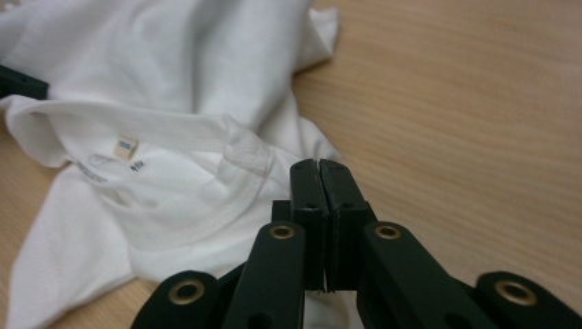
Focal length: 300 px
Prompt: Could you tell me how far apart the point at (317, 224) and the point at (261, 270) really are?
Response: about 2.4 cm

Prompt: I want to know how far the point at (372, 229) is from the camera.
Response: about 7.3 cm

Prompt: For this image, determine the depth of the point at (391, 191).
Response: about 14.4 cm

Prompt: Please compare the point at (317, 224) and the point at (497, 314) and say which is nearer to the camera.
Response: the point at (497, 314)

